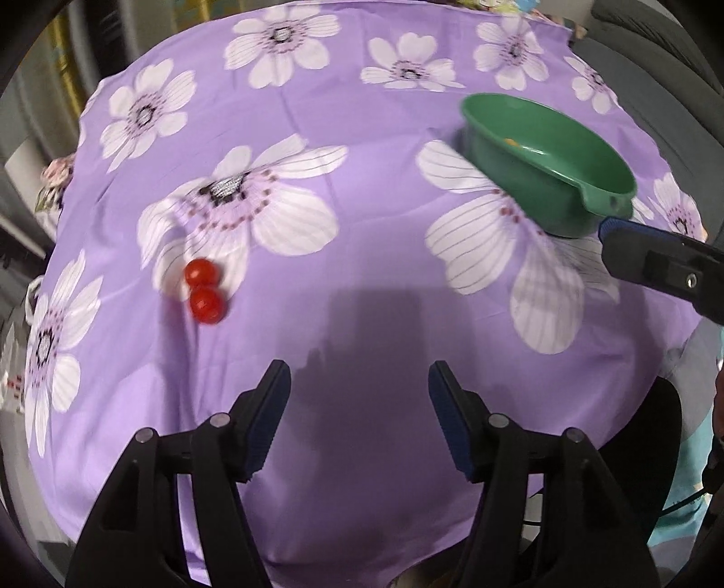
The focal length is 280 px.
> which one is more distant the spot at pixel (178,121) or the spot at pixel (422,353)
spot at pixel (178,121)
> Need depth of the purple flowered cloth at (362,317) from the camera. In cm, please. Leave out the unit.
17.7
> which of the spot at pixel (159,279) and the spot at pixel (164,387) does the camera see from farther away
spot at pixel (159,279)
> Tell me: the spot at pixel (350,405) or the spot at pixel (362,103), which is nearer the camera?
spot at pixel (350,405)
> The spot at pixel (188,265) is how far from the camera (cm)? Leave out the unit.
17.6
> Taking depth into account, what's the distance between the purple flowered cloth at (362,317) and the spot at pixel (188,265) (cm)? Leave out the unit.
13.4
